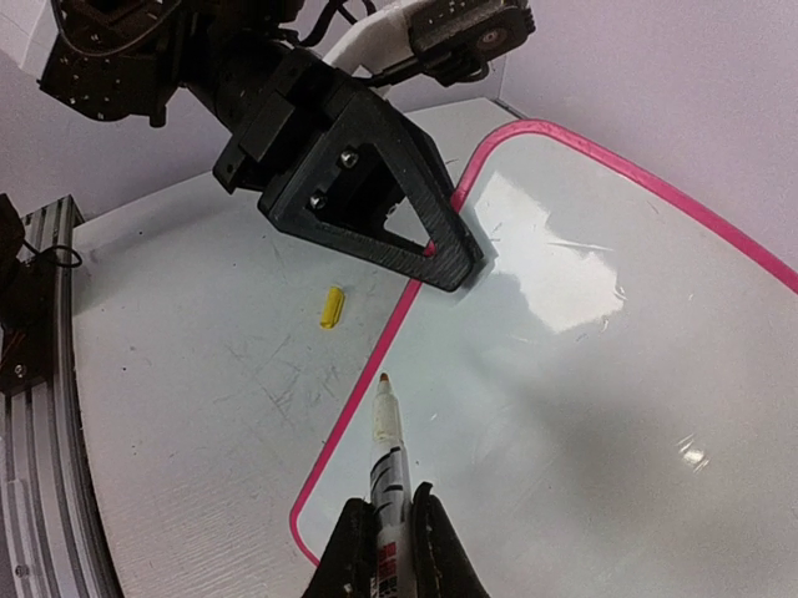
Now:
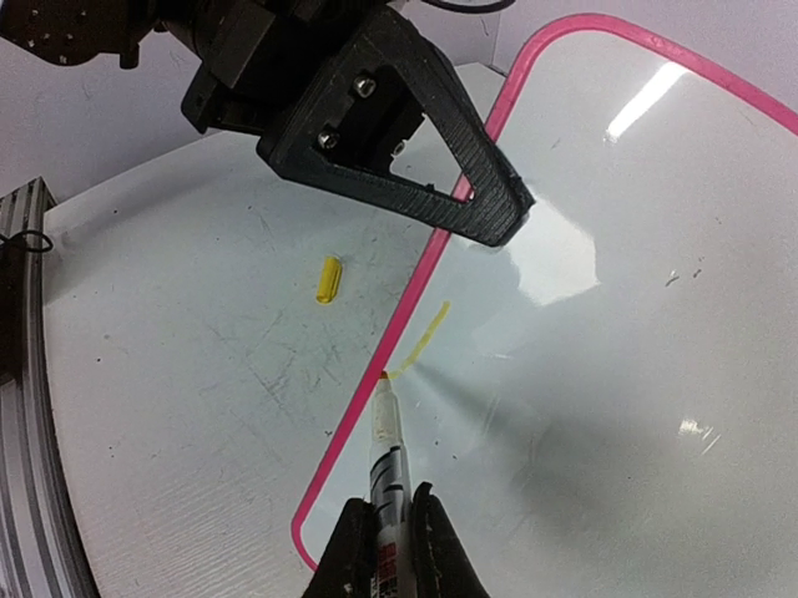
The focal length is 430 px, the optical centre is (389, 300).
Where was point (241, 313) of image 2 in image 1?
[253, 334]
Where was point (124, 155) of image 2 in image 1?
[148, 178]
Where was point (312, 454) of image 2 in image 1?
[310, 459]
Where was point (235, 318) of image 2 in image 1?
[248, 338]
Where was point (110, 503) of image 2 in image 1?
[130, 495]
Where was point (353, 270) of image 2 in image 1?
[354, 300]
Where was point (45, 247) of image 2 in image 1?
[74, 262]
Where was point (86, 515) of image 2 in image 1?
[108, 504]
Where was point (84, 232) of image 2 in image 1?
[111, 250]
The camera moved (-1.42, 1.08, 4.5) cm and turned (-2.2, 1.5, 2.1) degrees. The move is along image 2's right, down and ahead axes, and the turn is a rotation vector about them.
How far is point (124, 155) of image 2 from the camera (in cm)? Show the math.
Match in image 1: (148, 178)
Lens distortion: too large to triangulate
Estimated depth ≈ 48.0 cm
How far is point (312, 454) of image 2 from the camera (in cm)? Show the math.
Match in image 1: (310, 459)
Lens distortion: too large to triangulate
Estimated depth ≈ 27.4 cm
